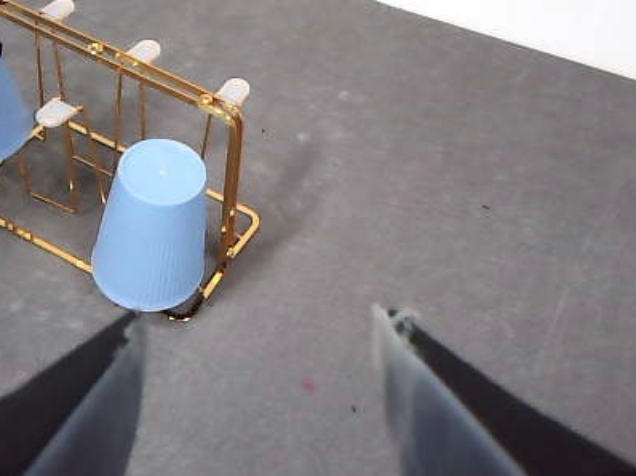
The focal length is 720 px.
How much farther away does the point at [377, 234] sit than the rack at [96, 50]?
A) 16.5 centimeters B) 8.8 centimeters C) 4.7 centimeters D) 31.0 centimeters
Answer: A)
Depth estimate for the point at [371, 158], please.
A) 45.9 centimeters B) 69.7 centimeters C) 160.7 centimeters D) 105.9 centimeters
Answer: B)
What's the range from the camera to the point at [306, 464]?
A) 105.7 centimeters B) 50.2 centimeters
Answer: B)
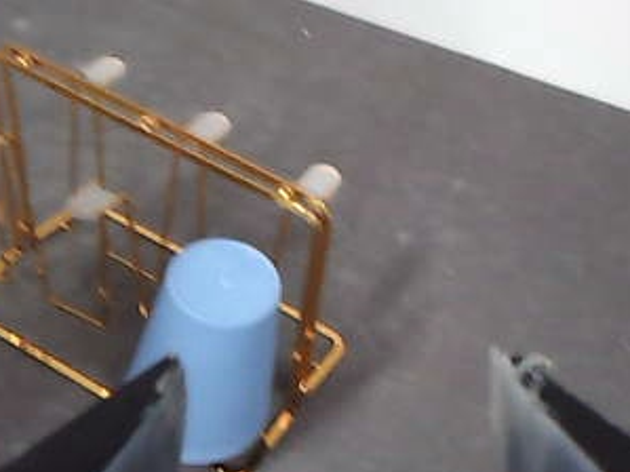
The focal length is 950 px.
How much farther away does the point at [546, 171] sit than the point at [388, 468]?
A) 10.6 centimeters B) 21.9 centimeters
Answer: B)
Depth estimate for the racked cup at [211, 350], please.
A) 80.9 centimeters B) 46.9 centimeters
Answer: B)
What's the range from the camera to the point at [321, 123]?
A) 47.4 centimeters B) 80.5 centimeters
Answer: B)
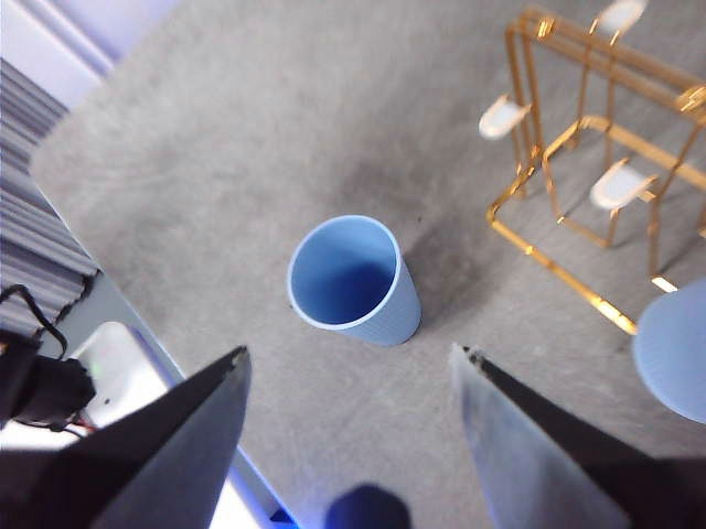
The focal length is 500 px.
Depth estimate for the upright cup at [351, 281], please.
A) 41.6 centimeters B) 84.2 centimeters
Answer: A)
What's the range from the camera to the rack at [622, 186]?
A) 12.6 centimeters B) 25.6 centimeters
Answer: B)
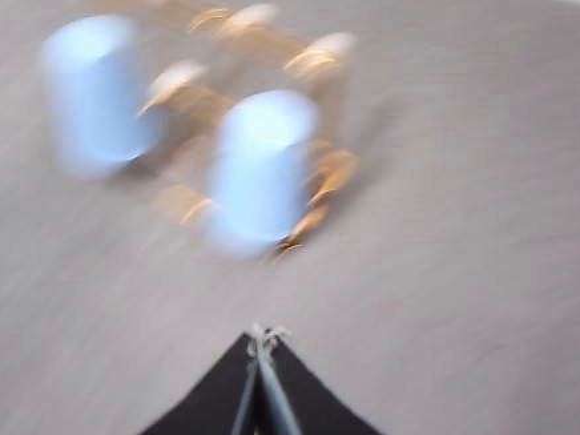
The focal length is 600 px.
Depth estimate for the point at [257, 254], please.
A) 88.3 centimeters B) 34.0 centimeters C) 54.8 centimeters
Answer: C)
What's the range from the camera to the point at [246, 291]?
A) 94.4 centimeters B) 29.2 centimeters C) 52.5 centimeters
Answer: C)
